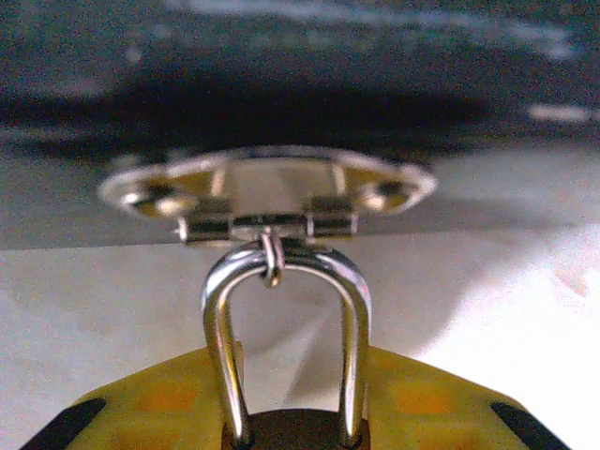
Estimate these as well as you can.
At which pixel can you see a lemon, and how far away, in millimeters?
not in the image
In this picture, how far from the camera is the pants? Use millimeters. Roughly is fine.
can't see any pants
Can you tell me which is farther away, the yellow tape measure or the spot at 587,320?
not in frame
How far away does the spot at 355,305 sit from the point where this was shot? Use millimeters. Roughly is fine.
around 69 millimeters
